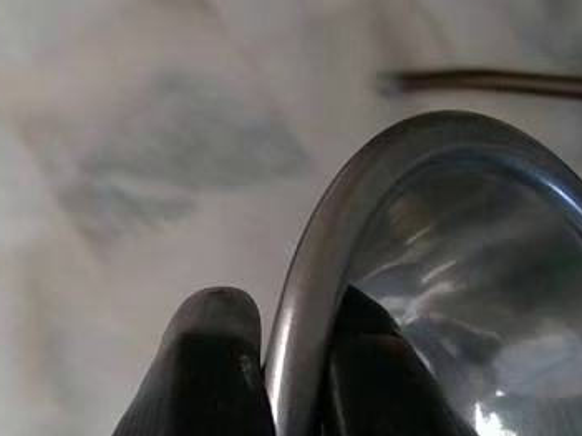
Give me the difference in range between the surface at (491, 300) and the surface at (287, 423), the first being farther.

Approximately 8.9 centimeters

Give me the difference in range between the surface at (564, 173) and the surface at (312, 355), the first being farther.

Approximately 7.8 centimeters

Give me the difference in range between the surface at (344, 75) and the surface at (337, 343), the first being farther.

Approximately 71.1 centimeters

